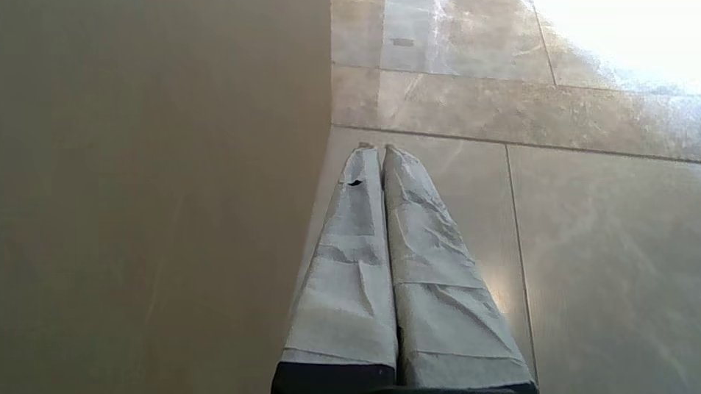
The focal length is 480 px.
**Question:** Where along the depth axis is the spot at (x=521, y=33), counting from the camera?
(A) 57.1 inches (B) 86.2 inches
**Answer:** A

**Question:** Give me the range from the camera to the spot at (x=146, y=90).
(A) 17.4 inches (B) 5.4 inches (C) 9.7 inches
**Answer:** C

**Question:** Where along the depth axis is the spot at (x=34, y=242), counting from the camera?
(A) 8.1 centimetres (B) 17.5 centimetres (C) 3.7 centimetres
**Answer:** B

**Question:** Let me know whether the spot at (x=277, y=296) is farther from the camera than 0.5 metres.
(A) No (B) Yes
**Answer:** B

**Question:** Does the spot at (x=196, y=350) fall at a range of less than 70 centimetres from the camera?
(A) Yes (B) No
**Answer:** A

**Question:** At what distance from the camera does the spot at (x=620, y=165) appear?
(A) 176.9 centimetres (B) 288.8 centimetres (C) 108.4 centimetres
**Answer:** C

